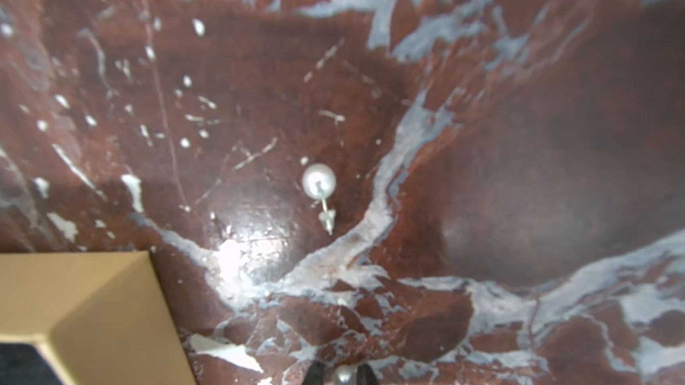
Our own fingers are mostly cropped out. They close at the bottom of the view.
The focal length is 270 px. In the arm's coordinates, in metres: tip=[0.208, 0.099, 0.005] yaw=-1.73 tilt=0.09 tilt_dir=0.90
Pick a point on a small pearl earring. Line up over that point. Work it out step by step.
Small pearl earring: pixel (318, 181)
Spot straight below the gripper: (339, 375)
Gap right in the image ≈ -0.005 m
Gap up in the image ≈ 0.068 m
Image right, in the arm's axes = (cos(yaw), sin(yaw)) = (cos(-1.73), sin(-1.73)) = (-0.159, -0.987)
Image up, in the arm's axes = (-sin(yaw), cos(yaw)) = (0.987, -0.159)
Move = gap right × image right + gap up × image up = -0.005 × (-0.159, -0.987) + 0.068 × (0.987, -0.159) = (0.068, -0.006) m
New position = tip + move = (0.208, 0.099) + (0.068, -0.006) = (0.276, 0.093) m
Distance to move = √(0.068² + (-0.006)²) = 0.068 m
Lined up to begin with (within 0.02 m)? 0.068 ≥ 0.02, so no
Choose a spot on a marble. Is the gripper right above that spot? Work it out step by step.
Marble: pixel (513, 120)
Spot straight below the gripper: (339, 375)
Gap right in the image ≈ 0.038 m
Gap up in the image ≈ 0.080 m
Image right, in the arm's axes = (cos(yaw), sin(yaw)) = (cos(-1.73), sin(-1.73)) = (-0.159, -0.987)
Image up, in the arm's axes = (-sin(yaw), cos(yaw)) = (0.987, -0.159)
Move = gap right × image right + gap up × image up = 0.038 × (-0.159, -0.987) + 0.080 × (0.987, -0.159) = (0.073, -0.050) m
New position = tip + move = (0.208, 0.099) + (0.073, -0.050) = (0.281, 0.049) m
Distance to move = √(0.073² + (-0.050)²) = 0.088 m
Lined up (within 0.02 m)? 0.088 ≥ 0.02, so no
